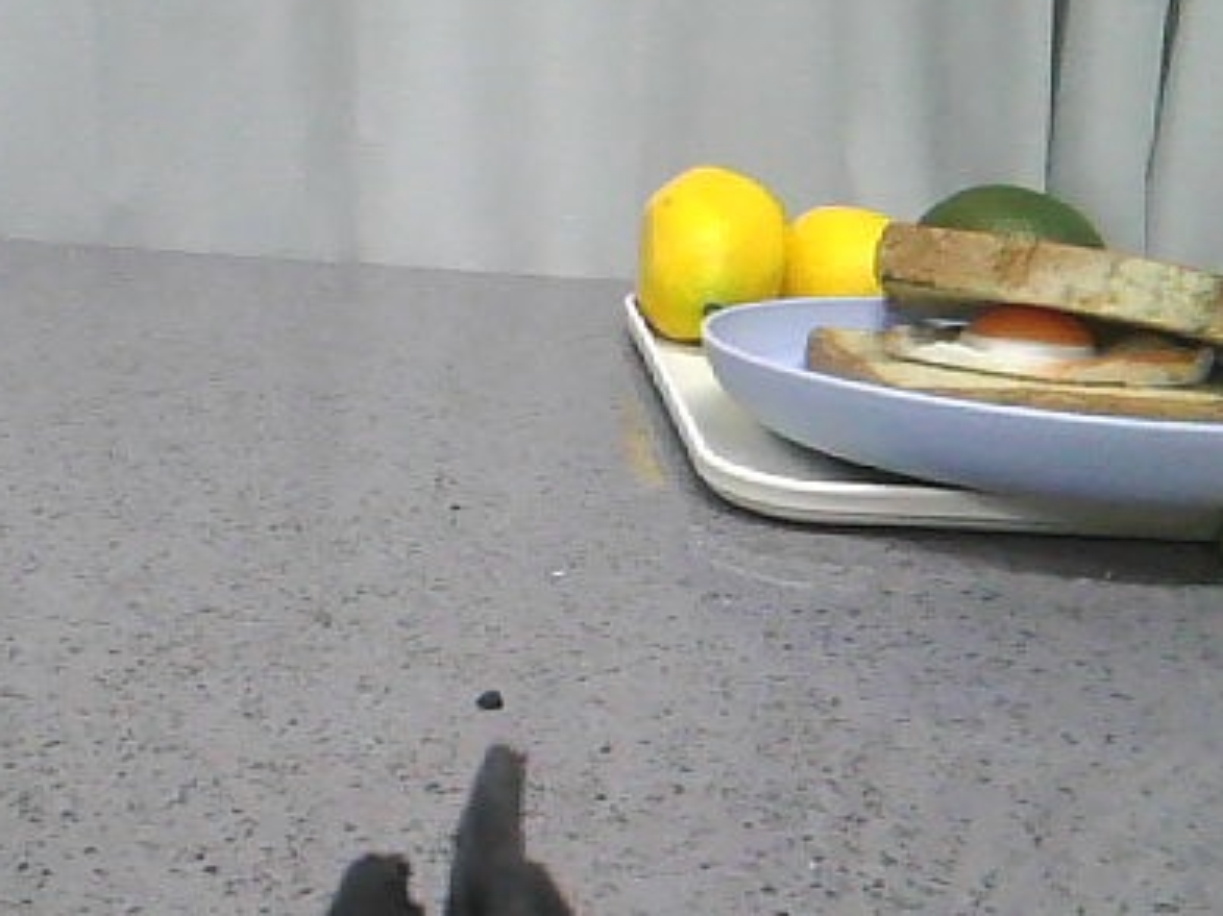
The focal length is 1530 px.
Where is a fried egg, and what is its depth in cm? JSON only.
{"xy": [1011, 339], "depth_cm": 49.3}
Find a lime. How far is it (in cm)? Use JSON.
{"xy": [983, 207], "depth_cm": 63.4}
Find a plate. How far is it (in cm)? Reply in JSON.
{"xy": [1102, 470], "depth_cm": 41.2}
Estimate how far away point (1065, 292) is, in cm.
47.8
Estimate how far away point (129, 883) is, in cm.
26.8
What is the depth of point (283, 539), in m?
0.419
